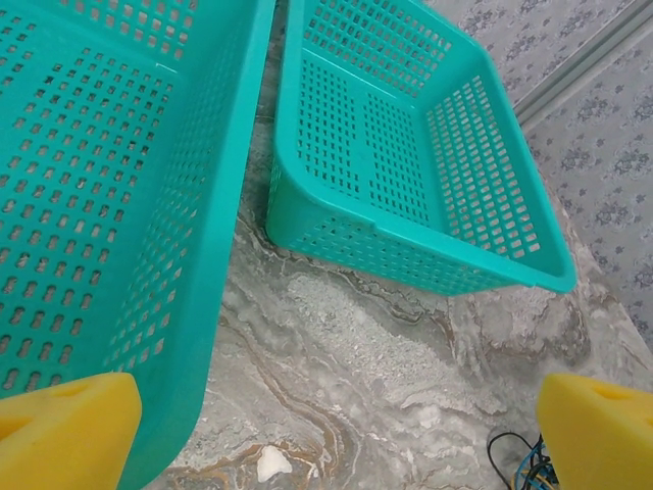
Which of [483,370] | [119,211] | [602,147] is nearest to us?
[119,211]

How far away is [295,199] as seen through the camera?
24.1 cm

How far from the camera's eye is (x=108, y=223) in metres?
0.249

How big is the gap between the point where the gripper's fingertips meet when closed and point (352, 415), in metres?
0.200

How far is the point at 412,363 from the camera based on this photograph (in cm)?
32.5

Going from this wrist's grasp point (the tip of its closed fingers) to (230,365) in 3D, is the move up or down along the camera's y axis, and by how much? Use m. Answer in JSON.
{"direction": "down", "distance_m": 0.040}

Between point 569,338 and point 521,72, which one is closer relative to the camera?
point 569,338

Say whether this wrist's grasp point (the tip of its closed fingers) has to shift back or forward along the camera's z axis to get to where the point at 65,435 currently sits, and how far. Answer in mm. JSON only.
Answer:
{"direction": "back", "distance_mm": 22}

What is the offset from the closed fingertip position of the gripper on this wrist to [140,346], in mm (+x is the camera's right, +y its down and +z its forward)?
(-80, 7, 72)

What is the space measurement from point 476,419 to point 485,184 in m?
0.224

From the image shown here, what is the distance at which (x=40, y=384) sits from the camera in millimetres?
193

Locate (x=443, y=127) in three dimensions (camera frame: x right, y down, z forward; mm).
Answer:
(137, -145, 488)

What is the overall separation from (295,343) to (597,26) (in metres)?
0.711

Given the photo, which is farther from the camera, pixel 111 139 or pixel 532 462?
pixel 532 462

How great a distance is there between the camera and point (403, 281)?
0.346 m

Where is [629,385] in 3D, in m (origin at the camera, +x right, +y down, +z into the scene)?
(0.361, 0.170, 0.480)

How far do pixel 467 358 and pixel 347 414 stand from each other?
143 millimetres

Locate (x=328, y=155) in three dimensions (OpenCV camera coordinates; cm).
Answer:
(-0.3, -8.8, 39.4)

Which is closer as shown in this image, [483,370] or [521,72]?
[483,370]

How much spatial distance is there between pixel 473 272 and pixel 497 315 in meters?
0.138

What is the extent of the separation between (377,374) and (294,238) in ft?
0.394

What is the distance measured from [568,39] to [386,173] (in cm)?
46.6

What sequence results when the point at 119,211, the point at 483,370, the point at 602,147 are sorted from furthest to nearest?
the point at 602,147
the point at 483,370
the point at 119,211

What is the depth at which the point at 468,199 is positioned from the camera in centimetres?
41.6

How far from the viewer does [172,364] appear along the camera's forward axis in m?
0.132

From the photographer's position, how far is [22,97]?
26.1cm

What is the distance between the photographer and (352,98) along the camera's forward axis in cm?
47.1
